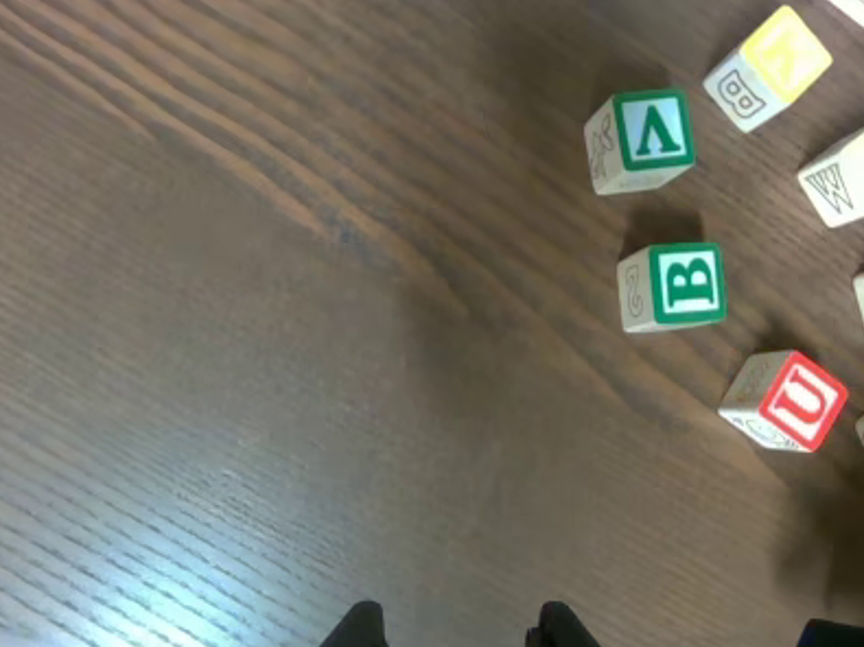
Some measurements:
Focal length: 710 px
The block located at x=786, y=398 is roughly 41 mm across.
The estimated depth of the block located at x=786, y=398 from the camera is 274 mm.
